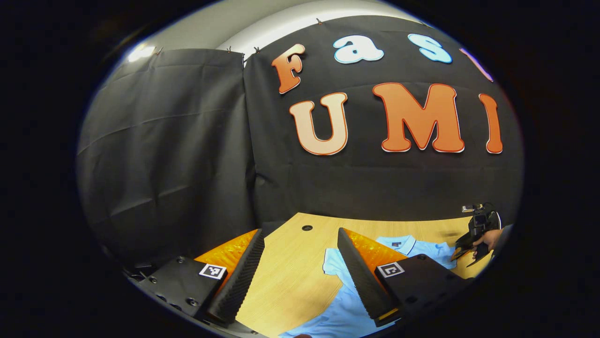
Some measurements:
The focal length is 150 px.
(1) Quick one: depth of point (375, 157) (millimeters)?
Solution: Close to 568 millimeters.
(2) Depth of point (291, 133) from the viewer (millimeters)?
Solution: Looks like 780 millimeters.
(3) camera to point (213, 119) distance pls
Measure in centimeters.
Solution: The camera is 65.9 centimeters from point (213, 119).
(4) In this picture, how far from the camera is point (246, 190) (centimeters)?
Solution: About 83.5 centimeters.
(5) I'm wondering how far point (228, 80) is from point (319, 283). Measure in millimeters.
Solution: 1203 millimeters or so.
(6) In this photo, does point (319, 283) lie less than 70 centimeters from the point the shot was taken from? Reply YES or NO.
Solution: YES.
